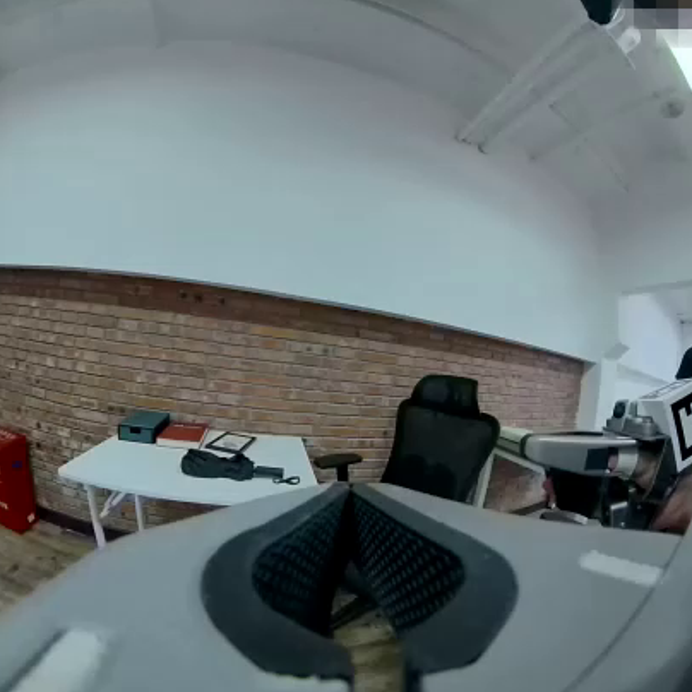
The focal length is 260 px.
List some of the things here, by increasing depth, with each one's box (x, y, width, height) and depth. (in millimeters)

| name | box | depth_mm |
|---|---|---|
| dark green box | [118, 411, 52, 33] | 842 |
| black office chair | [313, 375, 187, 255] | 1110 |

